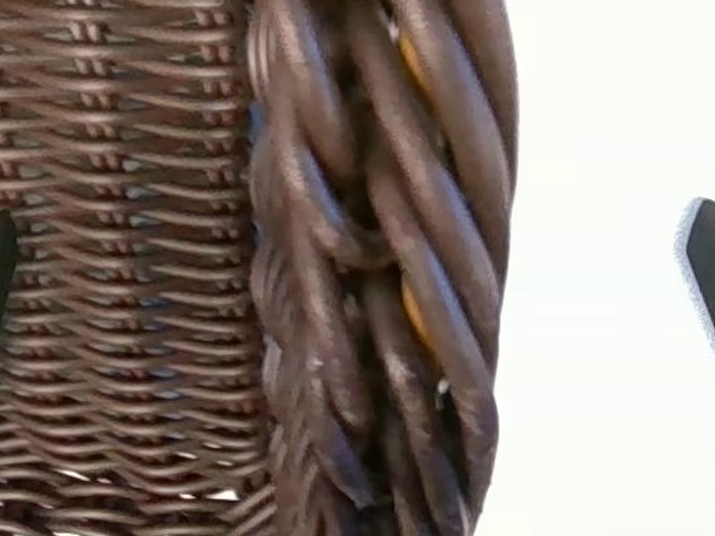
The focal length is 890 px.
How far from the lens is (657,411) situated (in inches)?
9.49

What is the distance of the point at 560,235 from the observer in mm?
221

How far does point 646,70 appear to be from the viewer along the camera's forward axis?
7.97 inches

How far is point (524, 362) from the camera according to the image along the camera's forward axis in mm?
238

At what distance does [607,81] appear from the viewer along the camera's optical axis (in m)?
0.204

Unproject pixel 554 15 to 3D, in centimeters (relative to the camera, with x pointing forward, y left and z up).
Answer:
(19.8, -4.2, 5.5)

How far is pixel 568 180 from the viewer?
215 mm

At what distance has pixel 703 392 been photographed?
0.237 metres

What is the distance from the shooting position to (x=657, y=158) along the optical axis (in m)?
0.211

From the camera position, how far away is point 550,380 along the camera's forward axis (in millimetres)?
240
